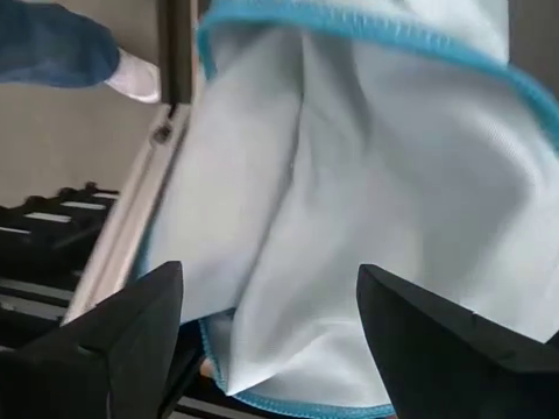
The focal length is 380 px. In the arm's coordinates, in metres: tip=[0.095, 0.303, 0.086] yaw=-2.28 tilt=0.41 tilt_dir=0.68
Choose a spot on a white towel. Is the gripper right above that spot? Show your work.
White towel: at (295, 198)
Going straight down, the gripper lands at: (292, 249)
Error right in the picture: about -0.002 m
Error up in the picture: about 0.017 m
Picture right, in the arm's axes = (cos(yaw), sin(yaw)) = (cos(-2.28), sin(-2.28)) = (-0.651, -0.759)
Picture up, in the arm's axes = (-sin(yaw), cos(yaw)) = (0.759, -0.651)
Move = error right * picture right + error up * picture up = -0.002 * (-0.651, -0.759) + 0.017 * (0.759, -0.651) = (0.014, -0.010) m
Target = tip + move = (0.095, 0.303) + (0.014, -0.010) = (0.109, 0.293) m
Distance to move = sqrt(0.014^2 + (-0.010)^2) = 0.017 m
Lined up (within 0.02 m)? 0.017 < 0.02, so yes
